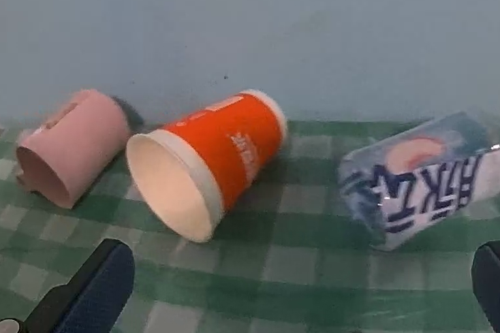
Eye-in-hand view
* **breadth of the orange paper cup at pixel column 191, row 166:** 2.8 inches
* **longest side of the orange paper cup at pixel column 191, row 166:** 4.8 inches
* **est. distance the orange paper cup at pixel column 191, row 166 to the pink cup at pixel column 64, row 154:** 5.4 inches
